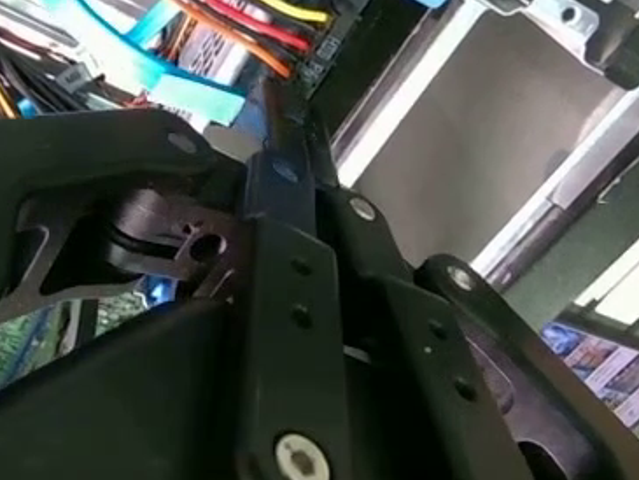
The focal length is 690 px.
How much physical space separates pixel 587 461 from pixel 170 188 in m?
0.070

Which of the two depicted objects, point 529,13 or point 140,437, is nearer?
point 140,437

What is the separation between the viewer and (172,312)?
0.281ft

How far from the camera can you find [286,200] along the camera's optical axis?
0.386ft

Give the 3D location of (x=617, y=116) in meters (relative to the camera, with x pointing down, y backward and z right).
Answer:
(-0.028, -0.164, 0.067)

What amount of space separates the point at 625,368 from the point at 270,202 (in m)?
0.422

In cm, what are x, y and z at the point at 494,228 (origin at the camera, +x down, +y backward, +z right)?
(-0.3, -18.2, 4.3)

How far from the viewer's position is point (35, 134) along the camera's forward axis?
91mm

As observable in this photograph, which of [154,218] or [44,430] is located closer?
[44,430]

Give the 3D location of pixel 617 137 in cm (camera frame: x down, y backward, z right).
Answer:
(-2.4, -16.6, 6.7)

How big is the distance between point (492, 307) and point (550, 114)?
4.11 inches

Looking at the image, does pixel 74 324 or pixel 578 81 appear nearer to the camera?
pixel 578 81

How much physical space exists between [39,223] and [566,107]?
0.512ft

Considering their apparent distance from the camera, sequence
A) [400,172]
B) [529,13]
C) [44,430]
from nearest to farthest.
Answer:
[44,430]
[529,13]
[400,172]

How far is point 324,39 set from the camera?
146 millimetres

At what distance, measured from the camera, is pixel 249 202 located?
114 millimetres

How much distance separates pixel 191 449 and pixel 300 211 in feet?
0.176

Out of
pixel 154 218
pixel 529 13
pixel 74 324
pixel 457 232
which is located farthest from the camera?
pixel 74 324

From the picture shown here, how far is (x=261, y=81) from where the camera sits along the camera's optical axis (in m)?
0.156

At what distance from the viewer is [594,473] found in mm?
100

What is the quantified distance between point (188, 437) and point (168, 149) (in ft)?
0.163

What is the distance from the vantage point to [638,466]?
9.9cm

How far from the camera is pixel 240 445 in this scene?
0.066m
